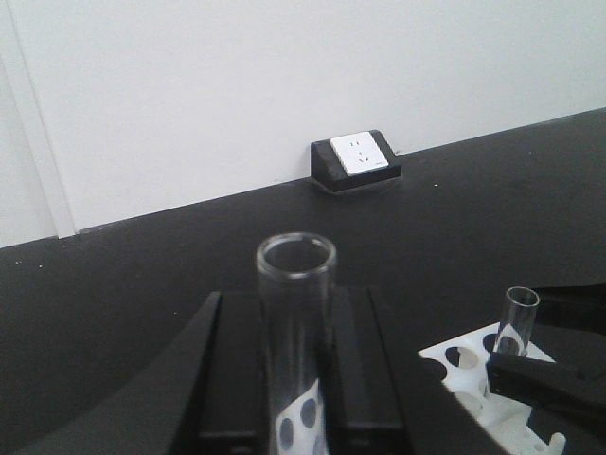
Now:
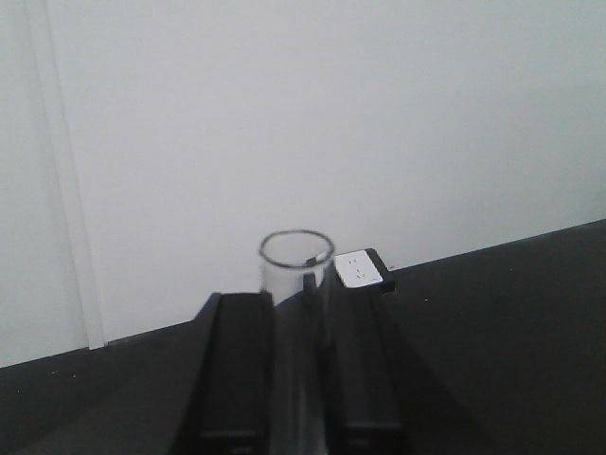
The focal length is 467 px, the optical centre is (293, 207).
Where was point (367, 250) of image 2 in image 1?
[372, 132]
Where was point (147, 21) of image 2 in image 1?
out of view
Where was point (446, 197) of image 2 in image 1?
[463, 71]
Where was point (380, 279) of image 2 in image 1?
[385, 162]
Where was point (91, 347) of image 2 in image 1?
[60, 235]
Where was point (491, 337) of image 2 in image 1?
[510, 223]
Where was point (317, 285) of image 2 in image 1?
moved
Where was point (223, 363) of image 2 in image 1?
on the gripper
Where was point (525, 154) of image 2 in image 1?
[557, 21]
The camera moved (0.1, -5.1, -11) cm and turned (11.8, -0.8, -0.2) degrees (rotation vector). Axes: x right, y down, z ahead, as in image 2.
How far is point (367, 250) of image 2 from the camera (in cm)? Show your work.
Same point in image 1: (372, 132)
Lens distortion: small
Corrected for the turn = (372, 132) rotated by (-11.8, 0.8, 0.2) degrees = (378, 229)
Disparity in y = 229 − 250 = -21 px
Pixels from centre = 229 − 207 = 22 px
Depth = (focal length × move down − pixels from centre × move ahead) / disparity = (467 × (-5.1) − 22 × (-11)) / (-21) = (-2381.7 − (-242)) / (-21) = -2139.7 / (-21) = 101.9 cm
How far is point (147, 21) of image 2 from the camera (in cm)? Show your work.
Same point in image 1: out of view, so can't triangulate
Depth ≈ 73.7 cm
